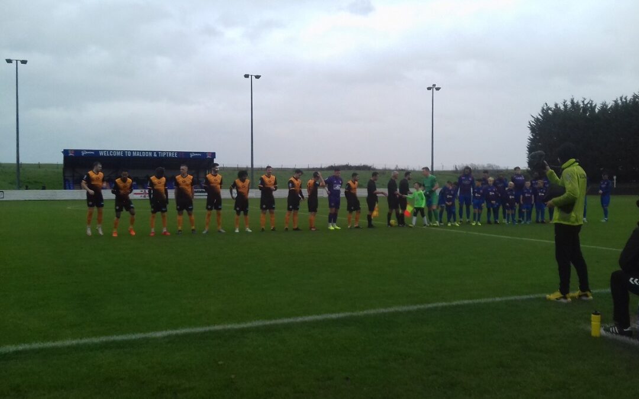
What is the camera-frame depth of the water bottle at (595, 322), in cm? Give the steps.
Edges: (595, 311), (595, 337)
True size across the view ≈ 24.8 cm
Size in the image = 337 - 311 = 26 px
Focal length ≈ 560 px
Depth = focal length × true size / size in the image = 560 × 24.8 / 26 = 534.2 cm
